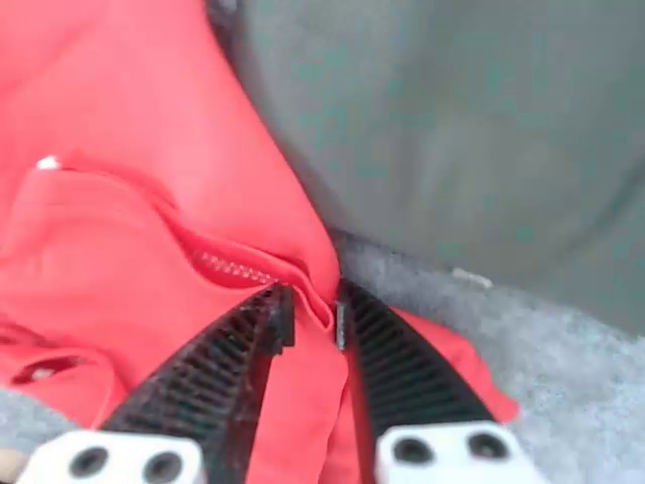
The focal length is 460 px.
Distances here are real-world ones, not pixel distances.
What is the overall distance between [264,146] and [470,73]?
0.062 m

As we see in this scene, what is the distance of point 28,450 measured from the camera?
194mm

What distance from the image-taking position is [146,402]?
8.6cm

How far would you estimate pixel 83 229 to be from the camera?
0.470ft

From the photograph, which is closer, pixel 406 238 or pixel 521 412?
pixel 406 238

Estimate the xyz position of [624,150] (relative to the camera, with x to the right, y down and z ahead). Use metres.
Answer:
(0.093, -0.026, 0.140)

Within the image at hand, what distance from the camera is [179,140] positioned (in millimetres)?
134

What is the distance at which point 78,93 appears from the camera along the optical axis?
0.130m

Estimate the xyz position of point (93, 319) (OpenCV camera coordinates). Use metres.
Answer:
(-0.075, 0.028, 0.154)

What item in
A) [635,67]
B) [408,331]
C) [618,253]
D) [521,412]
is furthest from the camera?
[521,412]

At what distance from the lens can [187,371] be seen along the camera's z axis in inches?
3.72

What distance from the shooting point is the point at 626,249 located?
15.3 centimetres

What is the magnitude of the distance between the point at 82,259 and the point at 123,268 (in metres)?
0.013

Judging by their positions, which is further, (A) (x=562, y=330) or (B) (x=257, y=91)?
(A) (x=562, y=330)

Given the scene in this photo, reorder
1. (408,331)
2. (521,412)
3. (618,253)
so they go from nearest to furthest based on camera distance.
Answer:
(408,331) < (618,253) < (521,412)

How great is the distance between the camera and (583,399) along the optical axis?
7.24 inches

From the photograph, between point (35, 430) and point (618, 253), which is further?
point (35, 430)

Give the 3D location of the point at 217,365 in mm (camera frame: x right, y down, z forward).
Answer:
(-21, 27, 97)

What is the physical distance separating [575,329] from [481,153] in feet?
0.263

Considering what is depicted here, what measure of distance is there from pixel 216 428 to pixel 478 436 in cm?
4.5

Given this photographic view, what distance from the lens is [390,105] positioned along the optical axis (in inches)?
5.23

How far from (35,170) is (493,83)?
5.33 inches
